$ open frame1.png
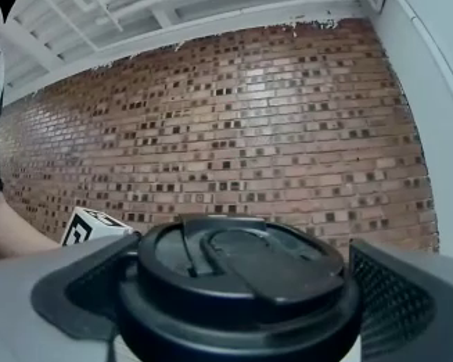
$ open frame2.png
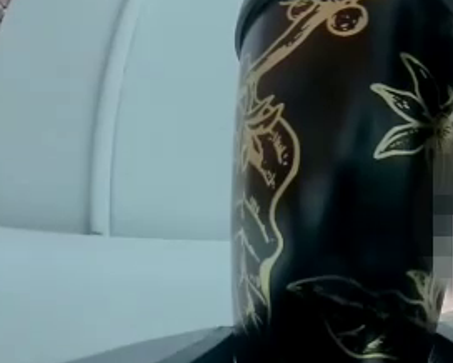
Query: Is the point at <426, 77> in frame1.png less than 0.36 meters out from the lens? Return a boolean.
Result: false
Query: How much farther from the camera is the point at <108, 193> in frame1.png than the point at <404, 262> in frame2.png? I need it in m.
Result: 1.29 meters
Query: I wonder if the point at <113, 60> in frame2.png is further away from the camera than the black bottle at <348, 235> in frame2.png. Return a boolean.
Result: true
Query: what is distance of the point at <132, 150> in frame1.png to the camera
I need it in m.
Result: 1.35 meters
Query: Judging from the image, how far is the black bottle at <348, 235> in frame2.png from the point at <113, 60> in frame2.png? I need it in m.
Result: 0.65 meters
